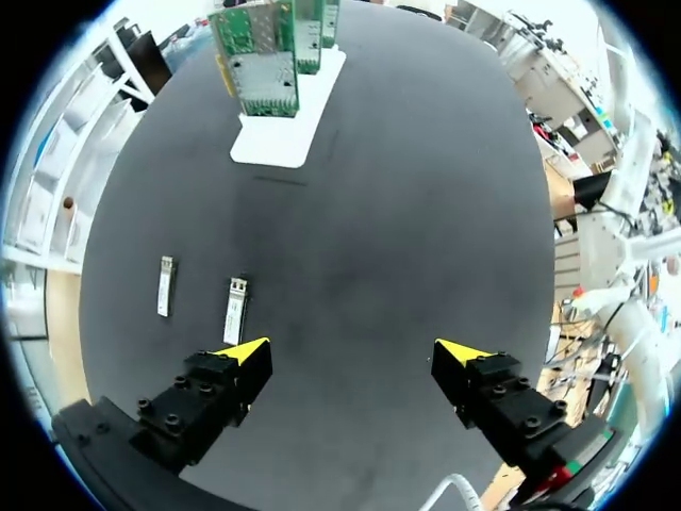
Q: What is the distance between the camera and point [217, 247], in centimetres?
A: 17.8 cm
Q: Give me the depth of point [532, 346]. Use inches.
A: 7.8 in
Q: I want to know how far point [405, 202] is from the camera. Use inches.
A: 8.1 in
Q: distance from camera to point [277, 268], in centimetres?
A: 18.2 cm
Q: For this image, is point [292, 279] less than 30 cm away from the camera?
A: yes
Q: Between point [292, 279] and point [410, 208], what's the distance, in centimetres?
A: 12.6 cm
